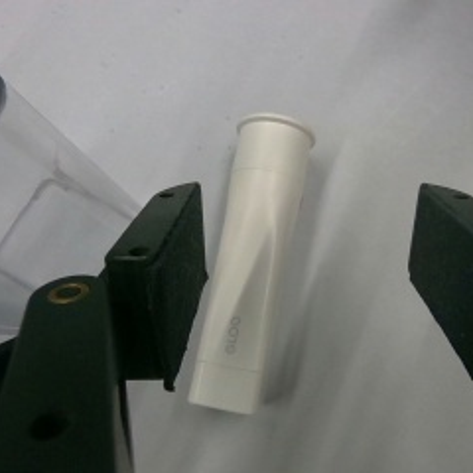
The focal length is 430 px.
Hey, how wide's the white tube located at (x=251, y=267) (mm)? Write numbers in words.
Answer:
nineteen millimetres
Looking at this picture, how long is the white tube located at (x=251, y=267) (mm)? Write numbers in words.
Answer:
eighty-nine millimetres
